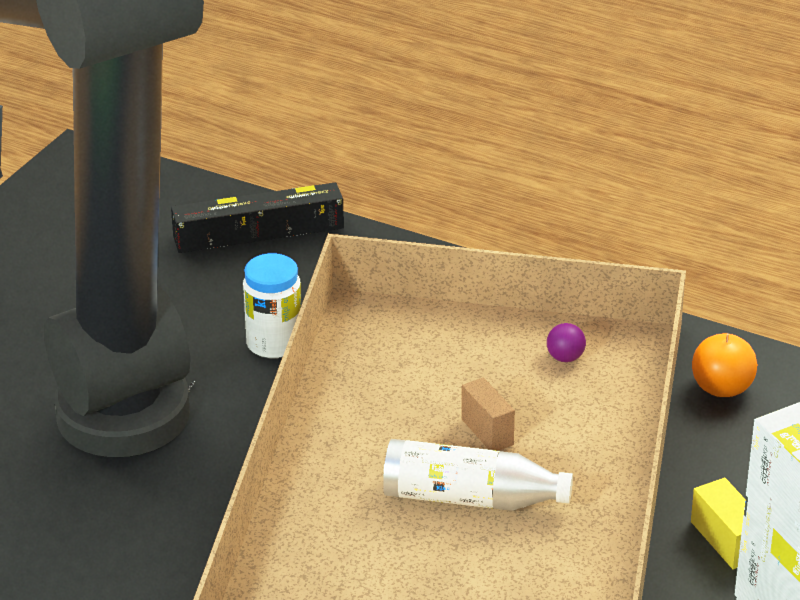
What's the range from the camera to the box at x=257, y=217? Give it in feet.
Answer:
8.7 feet.
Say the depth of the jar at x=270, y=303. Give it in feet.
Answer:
8.0 feet.
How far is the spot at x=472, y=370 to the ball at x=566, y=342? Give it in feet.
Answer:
0.3 feet.
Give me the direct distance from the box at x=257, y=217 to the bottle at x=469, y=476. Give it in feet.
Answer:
1.7 feet.
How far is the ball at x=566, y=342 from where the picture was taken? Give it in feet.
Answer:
8.1 feet.
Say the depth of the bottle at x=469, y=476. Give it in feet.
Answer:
7.4 feet.
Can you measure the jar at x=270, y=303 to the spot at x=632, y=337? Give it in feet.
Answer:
1.3 feet.
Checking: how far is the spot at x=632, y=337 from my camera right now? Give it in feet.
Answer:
8.3 feet.
